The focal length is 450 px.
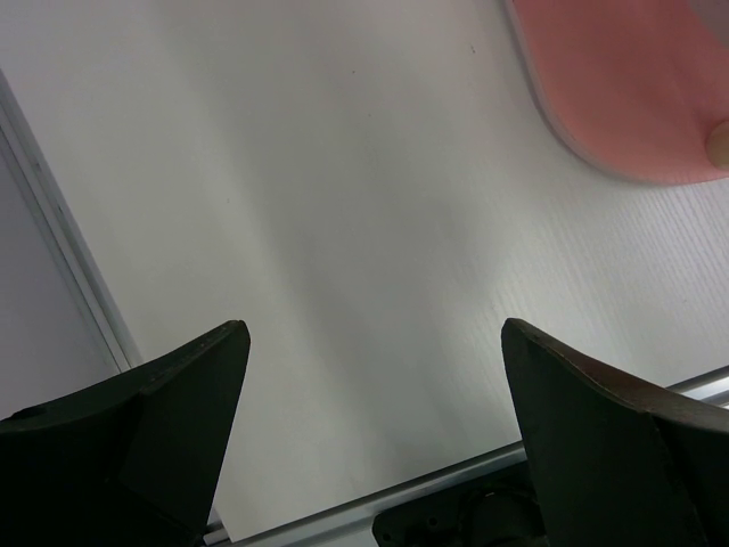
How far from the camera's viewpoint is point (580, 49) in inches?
10.89

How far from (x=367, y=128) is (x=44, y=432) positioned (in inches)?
11.73

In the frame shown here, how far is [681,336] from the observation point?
0.994ft

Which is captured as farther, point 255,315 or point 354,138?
point 255,315

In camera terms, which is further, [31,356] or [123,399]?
[31,356]

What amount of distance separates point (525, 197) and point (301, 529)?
1.057 ft

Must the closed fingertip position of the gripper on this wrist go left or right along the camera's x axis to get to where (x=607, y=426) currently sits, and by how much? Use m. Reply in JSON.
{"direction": "right", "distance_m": 0.042}

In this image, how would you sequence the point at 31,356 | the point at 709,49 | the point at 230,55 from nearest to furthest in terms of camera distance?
the point at 709,49
the point at 230,55
the point at 31,356

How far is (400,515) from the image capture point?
0.35m

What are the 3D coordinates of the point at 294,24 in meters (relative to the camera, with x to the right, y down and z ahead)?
(-0.056, -0.185, 0.327)

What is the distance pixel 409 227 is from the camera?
328 millimetres

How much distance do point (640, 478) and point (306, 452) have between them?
32.7cm

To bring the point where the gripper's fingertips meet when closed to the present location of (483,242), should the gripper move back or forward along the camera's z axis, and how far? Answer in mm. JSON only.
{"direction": "forward", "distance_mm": 171}

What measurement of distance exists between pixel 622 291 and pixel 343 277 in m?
0.20

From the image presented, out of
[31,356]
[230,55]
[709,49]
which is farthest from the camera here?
[31,356]

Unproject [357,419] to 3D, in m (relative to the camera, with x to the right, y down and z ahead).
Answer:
(-0.011, 0.115, 0.352)

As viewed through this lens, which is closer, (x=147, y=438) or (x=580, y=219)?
(x=147, y=438)

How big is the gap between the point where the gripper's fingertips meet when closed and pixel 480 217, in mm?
195

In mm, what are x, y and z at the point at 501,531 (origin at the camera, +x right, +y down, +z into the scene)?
(84, 165, 283)

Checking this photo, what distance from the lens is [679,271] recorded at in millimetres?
299

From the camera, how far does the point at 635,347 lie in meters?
0.31

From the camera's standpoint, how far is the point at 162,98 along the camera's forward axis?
352 millimetres

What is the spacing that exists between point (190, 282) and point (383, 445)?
0.20 m

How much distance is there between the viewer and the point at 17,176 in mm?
400

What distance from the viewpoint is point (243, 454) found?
14.69 inches

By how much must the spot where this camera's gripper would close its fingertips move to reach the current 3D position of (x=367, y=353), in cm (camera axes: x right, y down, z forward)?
(-0.3, 4.2, 19.5)

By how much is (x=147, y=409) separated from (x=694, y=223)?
0.34 metres
